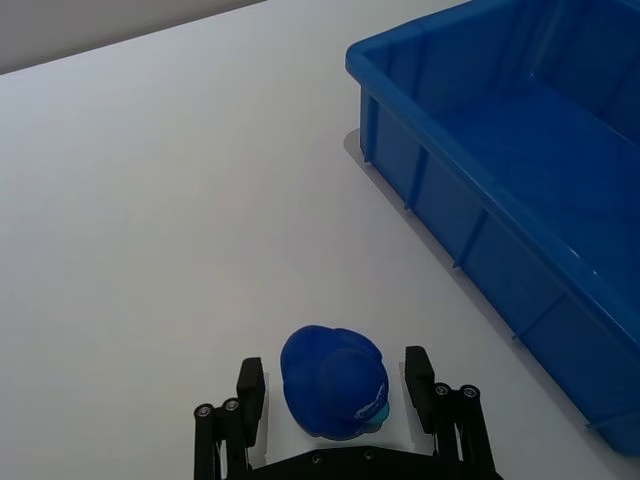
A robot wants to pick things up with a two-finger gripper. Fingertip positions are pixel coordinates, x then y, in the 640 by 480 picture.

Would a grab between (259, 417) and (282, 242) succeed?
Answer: No

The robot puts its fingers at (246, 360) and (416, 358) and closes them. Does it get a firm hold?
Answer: Yes

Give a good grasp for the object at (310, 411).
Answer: [[256, 381], [407, 379]]

